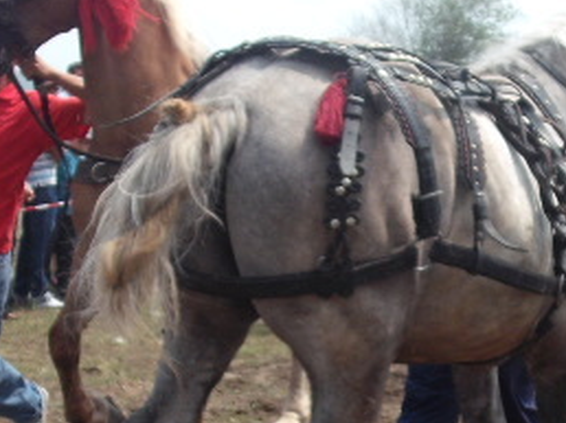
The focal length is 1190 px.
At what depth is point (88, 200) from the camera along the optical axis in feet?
18.6

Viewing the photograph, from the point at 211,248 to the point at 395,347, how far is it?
2.10 ft

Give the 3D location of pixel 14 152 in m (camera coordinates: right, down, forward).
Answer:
(-1.25, -0.27, 5.69)

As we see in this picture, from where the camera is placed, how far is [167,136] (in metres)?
3.50

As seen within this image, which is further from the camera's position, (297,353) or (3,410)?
(3,410)

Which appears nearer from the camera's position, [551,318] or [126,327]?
[126,327]

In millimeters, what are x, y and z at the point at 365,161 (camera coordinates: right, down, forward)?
(241, -147, 3501)

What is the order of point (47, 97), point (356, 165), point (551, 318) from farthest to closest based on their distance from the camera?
point (47, 97) → point (551, 318) → point (356, 165)

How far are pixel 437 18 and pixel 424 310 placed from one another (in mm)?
52183

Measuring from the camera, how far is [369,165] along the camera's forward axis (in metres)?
3.54

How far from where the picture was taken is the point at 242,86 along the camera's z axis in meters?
3.69

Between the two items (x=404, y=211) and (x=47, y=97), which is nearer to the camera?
(x=404, y=211)

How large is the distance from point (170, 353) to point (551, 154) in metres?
1.52

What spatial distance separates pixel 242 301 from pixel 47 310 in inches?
312

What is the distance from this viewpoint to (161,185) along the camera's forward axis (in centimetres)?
345

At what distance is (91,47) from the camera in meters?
5.43

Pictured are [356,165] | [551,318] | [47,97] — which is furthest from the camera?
[47,97]

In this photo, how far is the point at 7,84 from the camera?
5.81 meters

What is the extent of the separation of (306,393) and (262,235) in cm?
384

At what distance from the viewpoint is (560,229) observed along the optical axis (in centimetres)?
412

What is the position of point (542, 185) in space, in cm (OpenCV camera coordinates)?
(90, -9, 413)

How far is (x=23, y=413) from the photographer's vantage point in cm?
600

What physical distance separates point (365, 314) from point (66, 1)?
2600mm
